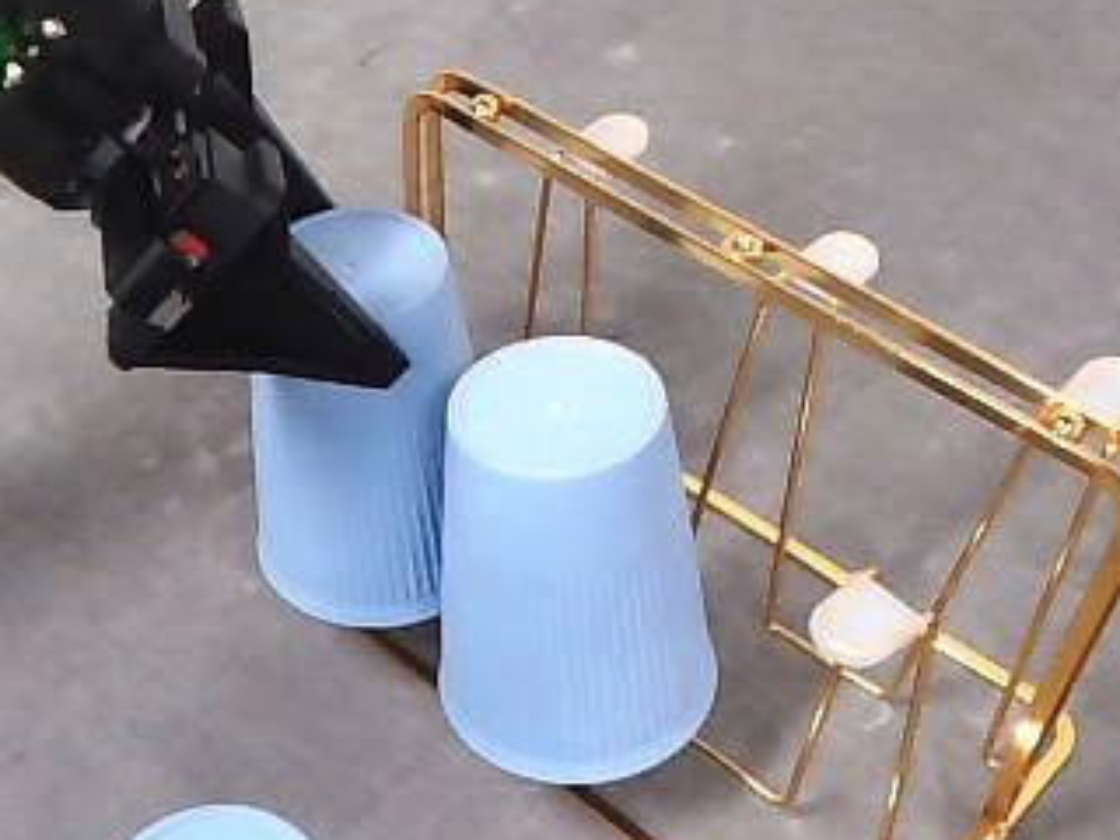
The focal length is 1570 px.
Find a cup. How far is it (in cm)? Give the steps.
Position in the image: (579, 656)
Opposite edges: (577, 337), (577, 782)
Span in pixels = 782 - 337 = 445 px
Physical span ≈ 12.5 cm
Depth = focal length × physical span / span in pixels = 1570 × 12.5 / 445 = 44.1 cm
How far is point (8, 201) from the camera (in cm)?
69.8
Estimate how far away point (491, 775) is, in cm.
50.2
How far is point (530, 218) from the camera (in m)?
0.675
